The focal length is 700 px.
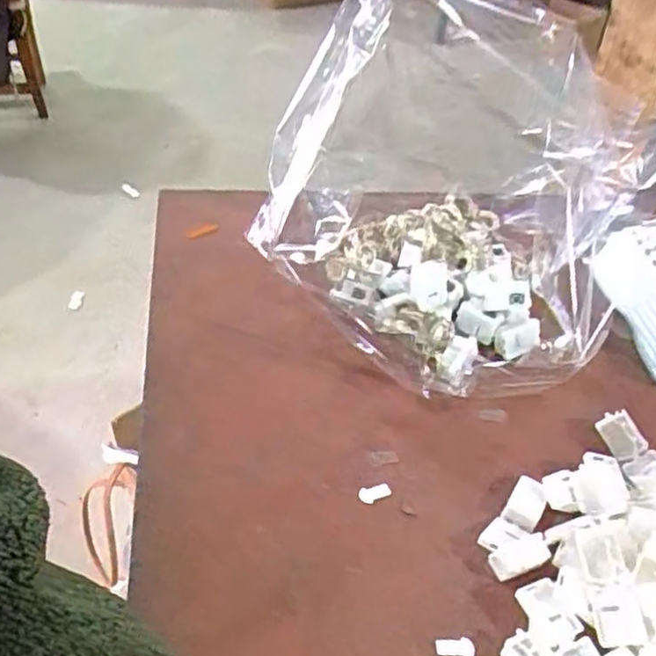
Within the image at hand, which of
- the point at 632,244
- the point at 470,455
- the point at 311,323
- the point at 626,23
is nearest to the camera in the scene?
the point at 470,455

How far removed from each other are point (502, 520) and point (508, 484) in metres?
0.026

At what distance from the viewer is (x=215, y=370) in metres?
0.432

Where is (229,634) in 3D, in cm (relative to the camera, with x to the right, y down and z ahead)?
(-4.5, 14.0, 30.4)

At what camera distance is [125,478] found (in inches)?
37.05

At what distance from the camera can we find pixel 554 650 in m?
0.307

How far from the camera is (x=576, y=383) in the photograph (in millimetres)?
442

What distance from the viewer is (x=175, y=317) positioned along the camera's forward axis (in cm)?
45.6

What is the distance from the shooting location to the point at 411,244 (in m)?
0.474

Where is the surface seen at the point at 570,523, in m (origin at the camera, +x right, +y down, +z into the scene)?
(0.121, 0.098, 0.348)

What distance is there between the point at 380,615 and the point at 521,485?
0.110 m

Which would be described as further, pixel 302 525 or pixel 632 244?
pixel 632 244

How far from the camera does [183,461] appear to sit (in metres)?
0.374

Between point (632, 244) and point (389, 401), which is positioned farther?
point (632, 244)

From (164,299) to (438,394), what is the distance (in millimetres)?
190

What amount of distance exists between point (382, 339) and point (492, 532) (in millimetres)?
132

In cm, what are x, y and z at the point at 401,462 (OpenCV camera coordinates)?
(4.1, 7.6, 38.8)

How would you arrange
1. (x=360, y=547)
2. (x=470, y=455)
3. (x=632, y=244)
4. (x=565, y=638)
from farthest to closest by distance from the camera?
(x=632, y=244)
(x=470, y=455)
(x=360, y=547)
(x=565, y=638)

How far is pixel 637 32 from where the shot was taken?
1.198 m

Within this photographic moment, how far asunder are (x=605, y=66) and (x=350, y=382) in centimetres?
111.0

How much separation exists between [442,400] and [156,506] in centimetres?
17.9

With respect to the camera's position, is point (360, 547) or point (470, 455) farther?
point (470, 455)

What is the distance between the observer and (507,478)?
1.255ft
